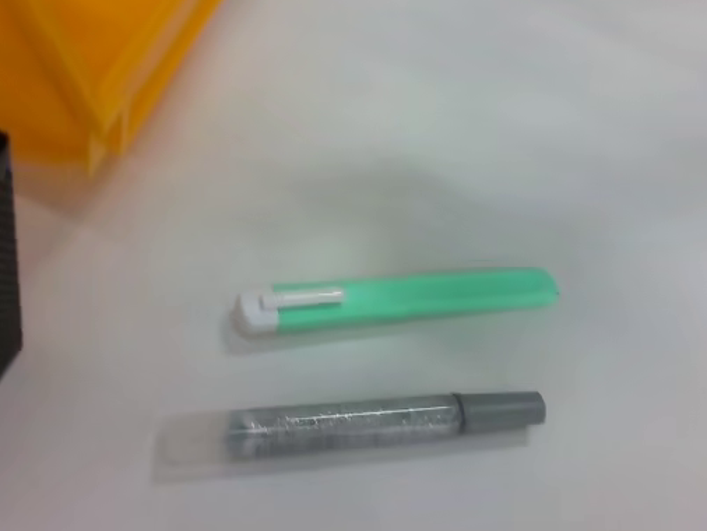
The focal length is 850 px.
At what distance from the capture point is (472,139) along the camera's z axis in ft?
1.211

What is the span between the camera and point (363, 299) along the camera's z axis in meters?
0.302

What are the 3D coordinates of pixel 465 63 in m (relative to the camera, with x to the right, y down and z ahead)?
(0.051, -0.092, 0.391)

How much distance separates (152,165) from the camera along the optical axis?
0.314 meters

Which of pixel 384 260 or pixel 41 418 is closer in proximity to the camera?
pixel 41 418

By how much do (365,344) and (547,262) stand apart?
9.1 centimetres

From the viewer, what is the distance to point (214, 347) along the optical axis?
28.7 centimetres

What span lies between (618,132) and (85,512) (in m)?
0.282

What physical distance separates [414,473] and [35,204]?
159mm

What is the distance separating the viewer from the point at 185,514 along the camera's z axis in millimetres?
258

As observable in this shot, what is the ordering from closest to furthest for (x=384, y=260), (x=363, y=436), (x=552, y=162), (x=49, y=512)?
(x=49, y=512) → (x=363, y=436) → (x=384, y=260) → (x=552, y=162)

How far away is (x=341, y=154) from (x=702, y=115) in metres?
0.191

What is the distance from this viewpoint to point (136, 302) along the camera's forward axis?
286mm

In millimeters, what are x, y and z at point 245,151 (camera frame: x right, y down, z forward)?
(-42, -45, 330)

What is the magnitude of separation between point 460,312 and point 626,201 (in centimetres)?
10.7

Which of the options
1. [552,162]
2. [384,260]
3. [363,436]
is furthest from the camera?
[552,162]

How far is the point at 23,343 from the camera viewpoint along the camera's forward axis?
26.7cm

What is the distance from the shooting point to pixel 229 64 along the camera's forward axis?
1.144 ft

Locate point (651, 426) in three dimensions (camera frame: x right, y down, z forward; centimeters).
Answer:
(11.0, 5.9, 32.5)

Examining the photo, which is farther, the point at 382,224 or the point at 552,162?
the point at 552,162

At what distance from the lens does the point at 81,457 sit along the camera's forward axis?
256mm

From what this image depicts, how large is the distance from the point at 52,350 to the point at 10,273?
0.193ft
